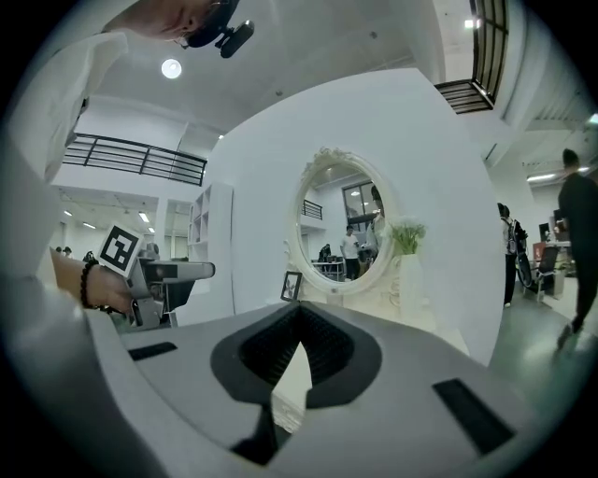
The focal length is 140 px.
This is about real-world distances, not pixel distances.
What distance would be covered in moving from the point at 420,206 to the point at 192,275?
65.6cm

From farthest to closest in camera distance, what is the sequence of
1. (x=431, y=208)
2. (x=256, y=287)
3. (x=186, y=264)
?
(x=256, y=287), (x=431, y=208), (x=186, y=264)

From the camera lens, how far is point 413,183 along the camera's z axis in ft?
1.426

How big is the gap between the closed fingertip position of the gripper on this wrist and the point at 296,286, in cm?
59.8

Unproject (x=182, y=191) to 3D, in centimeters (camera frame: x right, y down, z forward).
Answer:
(-270.4, -98.2, 252.4)

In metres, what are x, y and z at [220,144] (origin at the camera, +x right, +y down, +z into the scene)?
(-1.714, -1.886, 2.361)

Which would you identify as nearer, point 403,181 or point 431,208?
point 431,208

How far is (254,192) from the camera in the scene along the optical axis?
114.6 centimetres

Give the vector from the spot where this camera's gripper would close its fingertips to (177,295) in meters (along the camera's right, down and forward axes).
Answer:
(-0.194, 0.043, 0.064)

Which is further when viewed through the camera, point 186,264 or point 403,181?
point 403,181

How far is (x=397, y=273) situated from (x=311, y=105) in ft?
3.766

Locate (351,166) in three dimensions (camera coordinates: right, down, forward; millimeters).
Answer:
(222, -315, 588)

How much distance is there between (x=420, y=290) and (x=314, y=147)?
0.850 m

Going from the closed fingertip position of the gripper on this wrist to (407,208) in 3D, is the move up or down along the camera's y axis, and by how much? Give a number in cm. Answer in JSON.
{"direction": "up", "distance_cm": 15.2}

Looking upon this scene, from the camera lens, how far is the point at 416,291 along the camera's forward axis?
0.340m

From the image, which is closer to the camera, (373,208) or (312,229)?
(373,208)

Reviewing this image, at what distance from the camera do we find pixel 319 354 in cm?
7.8

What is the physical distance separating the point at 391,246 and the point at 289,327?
488mm

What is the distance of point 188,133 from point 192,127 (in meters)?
0.297

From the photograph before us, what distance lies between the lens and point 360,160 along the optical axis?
537mm

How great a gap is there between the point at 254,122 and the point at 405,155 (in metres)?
1.706

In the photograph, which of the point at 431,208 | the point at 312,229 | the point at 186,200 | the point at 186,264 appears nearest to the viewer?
the point at 186,264

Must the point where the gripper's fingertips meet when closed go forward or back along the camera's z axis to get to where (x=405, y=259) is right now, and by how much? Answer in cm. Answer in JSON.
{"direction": "forward", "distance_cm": 26.0}

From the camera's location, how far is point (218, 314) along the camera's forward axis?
45.69 inches

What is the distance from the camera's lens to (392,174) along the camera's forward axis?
18.96 inches

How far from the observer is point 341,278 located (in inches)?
24.35

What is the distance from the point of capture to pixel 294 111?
0.904 metres
